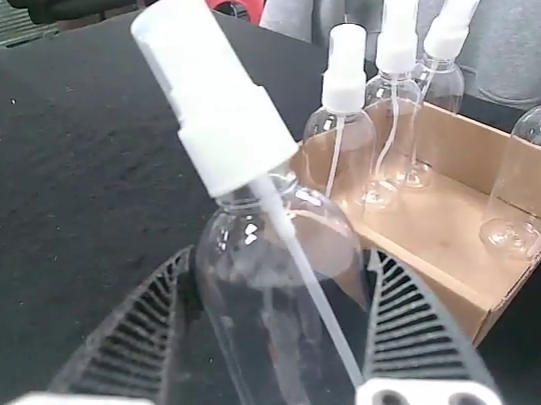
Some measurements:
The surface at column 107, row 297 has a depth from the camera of 10.7 in.
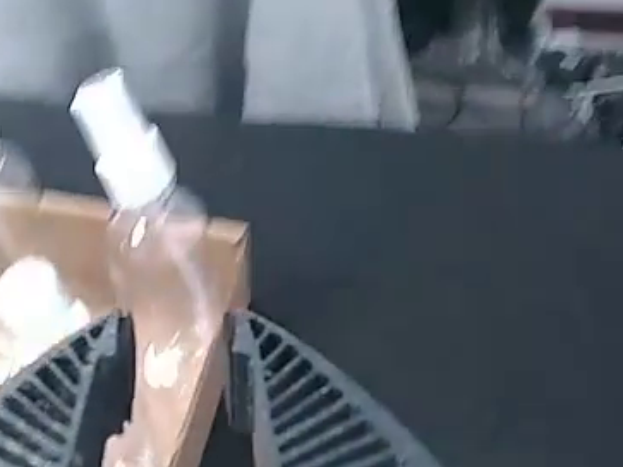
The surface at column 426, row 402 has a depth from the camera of 13.3 in.
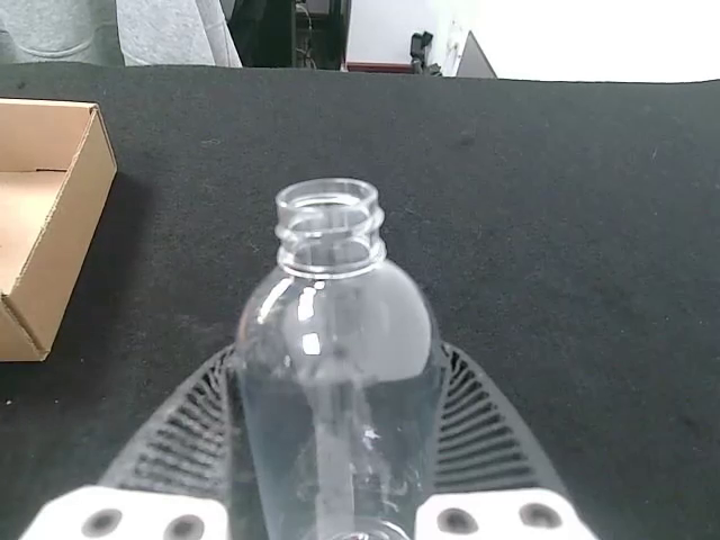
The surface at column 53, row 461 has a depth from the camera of 8.7 in.
